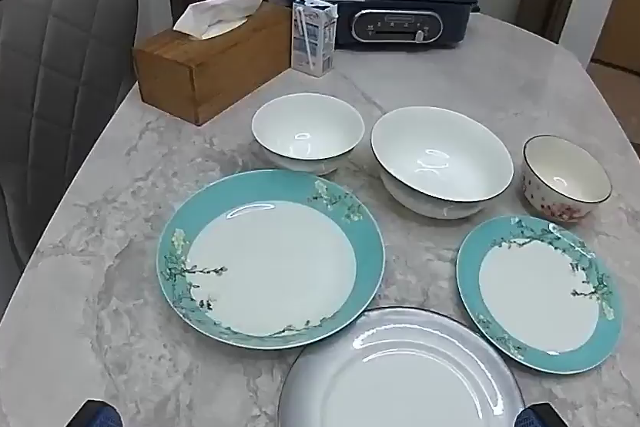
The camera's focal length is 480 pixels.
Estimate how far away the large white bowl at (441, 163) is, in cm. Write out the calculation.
Physical size ≈ 18.2 cm
Edges: (377, 121), (507, 186)
Apparent size = √((507 - 377)² + (186 - 121)²) = 145 px
Depth = focal length × physical size / apparent size = 480 × 18.2 / 145 = 60.2 cm
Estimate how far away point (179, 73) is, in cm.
58.7
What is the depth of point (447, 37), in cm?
79.4
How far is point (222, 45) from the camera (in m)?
0.601
